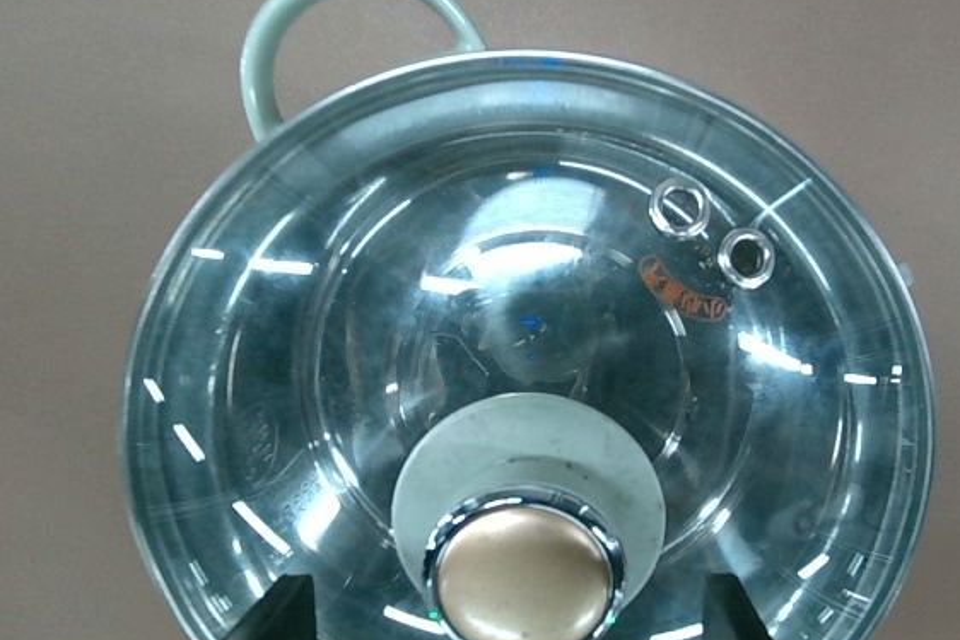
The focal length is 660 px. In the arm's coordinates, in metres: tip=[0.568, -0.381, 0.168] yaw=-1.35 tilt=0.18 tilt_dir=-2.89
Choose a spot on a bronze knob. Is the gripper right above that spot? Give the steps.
Bronze knob: pixel (521, 582)
Going straight down, the gripper lands at: (510, 588)
Offset right in the picture ≈ 0.004 m
Offset up in the picture ≈ 0.014 m
Picture right, in the arm's axes = (cos(yaw), sin(yaw)) = (cos(-1.35), sin(-1.35)) = (0.219, -0.976)
Picture up, in the arm's axes = (-sin(yaw), cos(yaw)) = (0.976, 0.219)
Move = offset right × picture right + offset up × picture up = 0.004 × (0.219, -0.976) + 0.014 × (0.976, 0.219) = (0.015, -0.001) m
Target = tip + move = (0.568, -0.381) + (0.015, -0.001) = (0.583, -0.382) m
Distance to move = √(0.015² + (-0.001)²) = 0.015 m
Lined up (within 0.02 m)? 0.015 < 0.02, so yes
